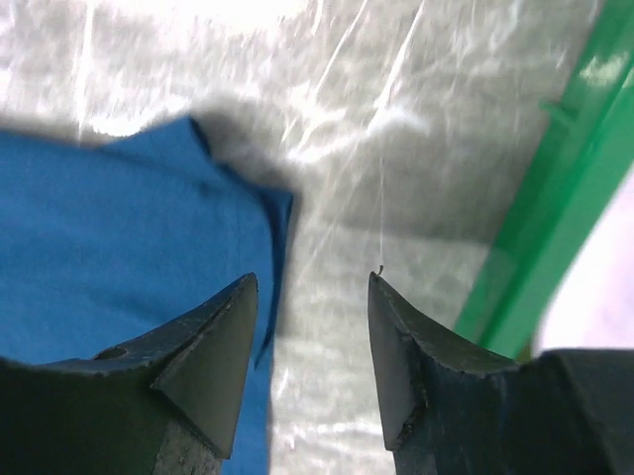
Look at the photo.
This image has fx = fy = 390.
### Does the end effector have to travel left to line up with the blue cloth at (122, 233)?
Yep.

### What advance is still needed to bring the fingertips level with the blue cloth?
0.043 metres.

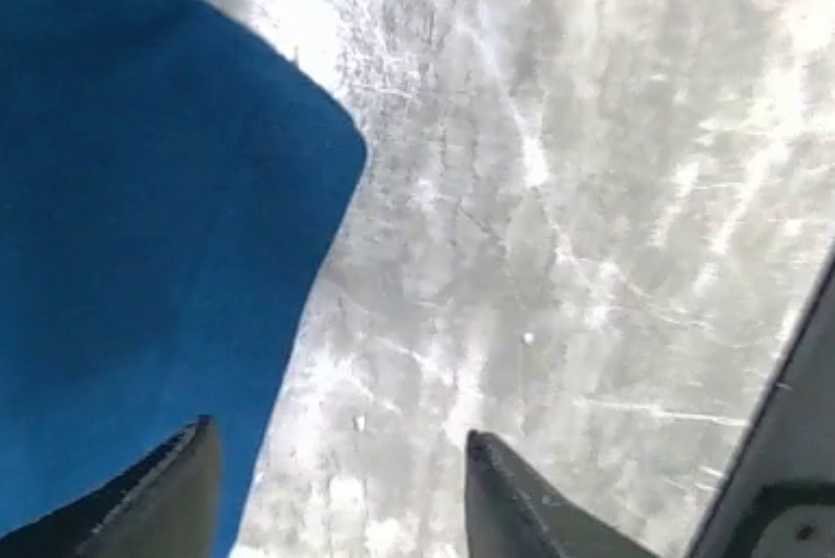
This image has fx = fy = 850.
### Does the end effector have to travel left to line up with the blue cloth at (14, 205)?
Yep.

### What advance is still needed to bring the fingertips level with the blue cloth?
0.032 metres.

